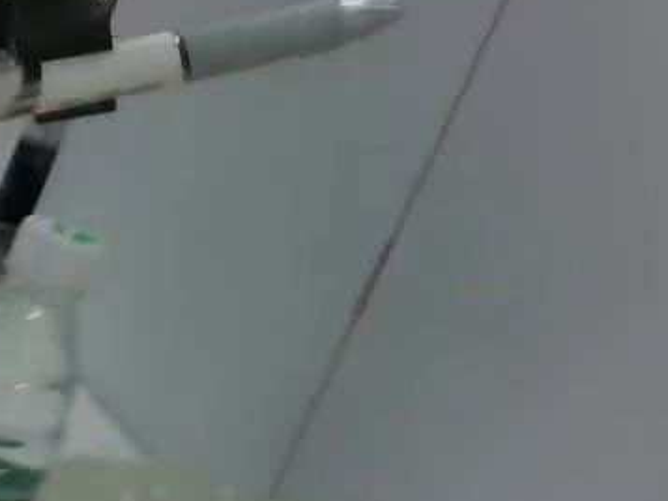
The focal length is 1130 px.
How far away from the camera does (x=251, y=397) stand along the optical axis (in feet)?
2.30

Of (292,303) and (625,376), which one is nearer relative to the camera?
(625,376)

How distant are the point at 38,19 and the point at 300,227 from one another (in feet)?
1.11

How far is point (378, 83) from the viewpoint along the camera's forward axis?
683 millimetres

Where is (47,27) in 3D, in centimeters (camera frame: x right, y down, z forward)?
(-9.8, -7.7, 38.2)

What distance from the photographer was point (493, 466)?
562 millimetres

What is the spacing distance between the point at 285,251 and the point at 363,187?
72 mm

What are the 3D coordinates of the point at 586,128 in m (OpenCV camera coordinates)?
(0.123, -0.060, 0.569)

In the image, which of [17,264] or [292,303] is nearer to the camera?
[17,264]

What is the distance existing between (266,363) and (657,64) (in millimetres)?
291

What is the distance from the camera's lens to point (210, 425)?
0.72m

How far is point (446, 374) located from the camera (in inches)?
23.48

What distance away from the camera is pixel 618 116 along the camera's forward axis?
558 mm

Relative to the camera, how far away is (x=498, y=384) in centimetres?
57.2

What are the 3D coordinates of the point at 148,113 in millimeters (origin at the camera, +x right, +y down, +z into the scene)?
(-142, -106, 864)

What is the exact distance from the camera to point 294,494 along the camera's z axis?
65.4 centimetres

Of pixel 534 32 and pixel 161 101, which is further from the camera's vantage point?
pixel 161 101

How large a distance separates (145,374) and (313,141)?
0.693 ft

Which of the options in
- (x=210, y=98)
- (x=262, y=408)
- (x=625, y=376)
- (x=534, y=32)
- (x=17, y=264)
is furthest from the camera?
(x=210, y=98)

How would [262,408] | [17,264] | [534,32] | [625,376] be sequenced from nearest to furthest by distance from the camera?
[17,264]
[625,376]
[534,32]
[262,408]

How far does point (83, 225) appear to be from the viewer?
89.9 centimetres

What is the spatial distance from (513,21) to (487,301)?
0.15 m

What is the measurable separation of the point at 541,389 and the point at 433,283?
9.3 cm
